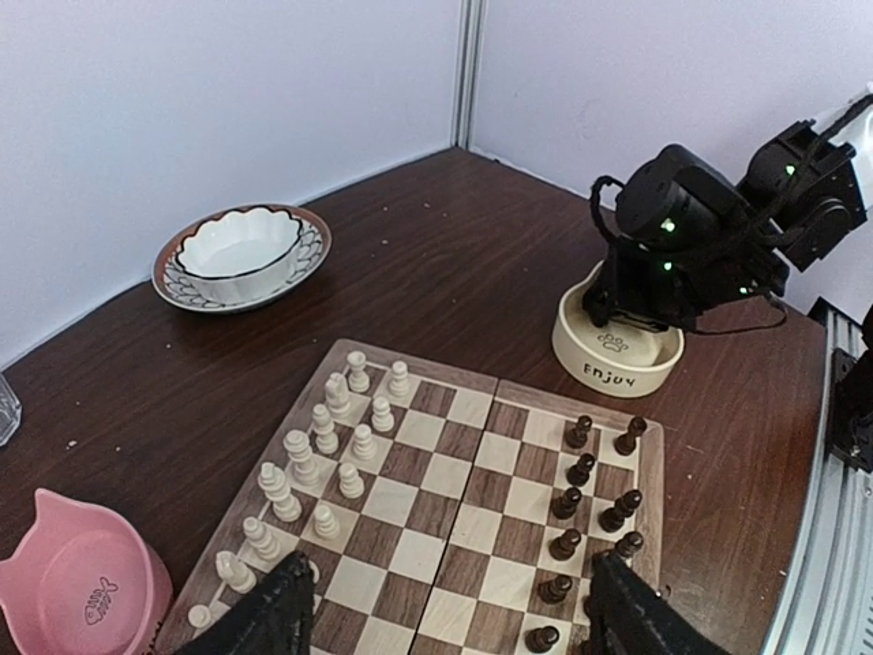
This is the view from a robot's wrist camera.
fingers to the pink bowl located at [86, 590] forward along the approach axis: 6.1 cm
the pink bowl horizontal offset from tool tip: Left: 25.3 cm
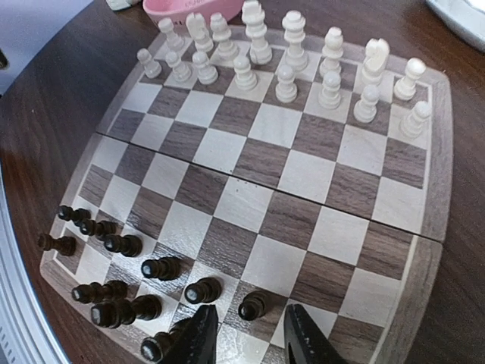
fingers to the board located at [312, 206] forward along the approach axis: 6.8 cm
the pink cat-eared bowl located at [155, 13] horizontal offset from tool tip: Left: 10.2 cm
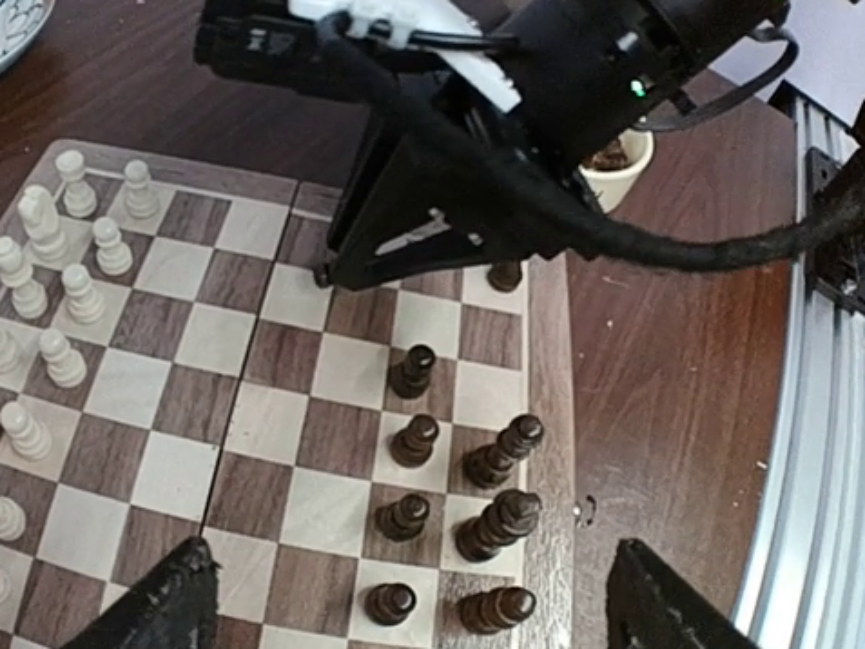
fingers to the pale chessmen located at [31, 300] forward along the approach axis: 13.4 cm
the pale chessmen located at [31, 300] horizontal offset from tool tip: Left: 16.2 cm
